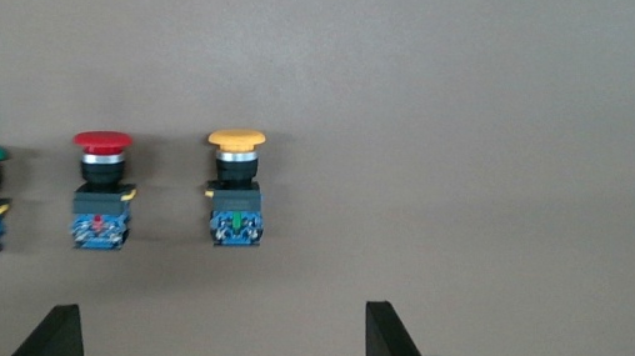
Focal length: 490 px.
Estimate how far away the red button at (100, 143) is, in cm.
31.8
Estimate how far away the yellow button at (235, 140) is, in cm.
33.9
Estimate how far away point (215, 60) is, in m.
0.35
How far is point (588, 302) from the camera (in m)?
0.39
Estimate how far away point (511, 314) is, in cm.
38.3
